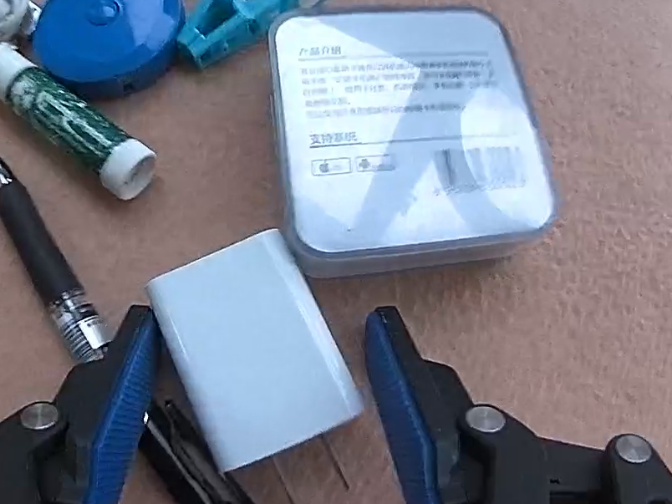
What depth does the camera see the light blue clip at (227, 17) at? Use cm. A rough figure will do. Around 16 centimetres.
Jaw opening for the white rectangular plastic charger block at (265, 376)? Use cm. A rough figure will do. Approximately 3 centimetres.
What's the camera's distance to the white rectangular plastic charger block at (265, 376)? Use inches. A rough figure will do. The camera is 4 inches from the white rectangular plastic charger block at (265, 376).
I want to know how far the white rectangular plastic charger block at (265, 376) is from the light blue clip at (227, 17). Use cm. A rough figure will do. Estimated: 11 centimetres.
